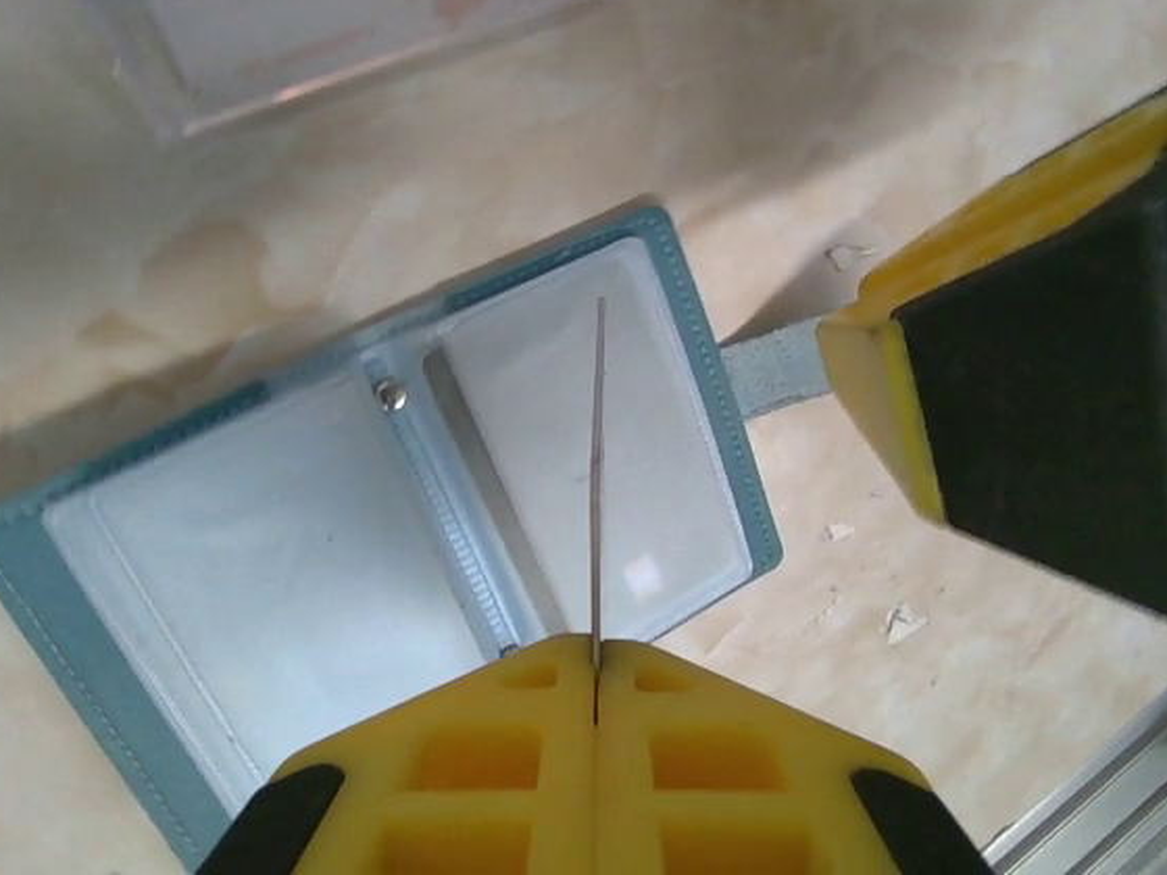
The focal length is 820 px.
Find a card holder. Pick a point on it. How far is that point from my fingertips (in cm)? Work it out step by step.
Where the fingertips would meet: pixel (597, 681), depth ≈ 9.4 cm
Card holder: pixel (338, 540), depth ≈ 16.7 cm
Ahead = object depth − fingertip depth = 16.7 − 9.4 = 7.3 cm
Right of the fingertips ≈ -5.2 cm
Down from the fingertips ≈ -0.2 cm
Distance = √(ahead² + right² + down²) = √(7.3² + (-5.2)² + (-0.2)²) = 9.0 cm
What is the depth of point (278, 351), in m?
0.173
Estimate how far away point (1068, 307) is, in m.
0.098
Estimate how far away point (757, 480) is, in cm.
21.7
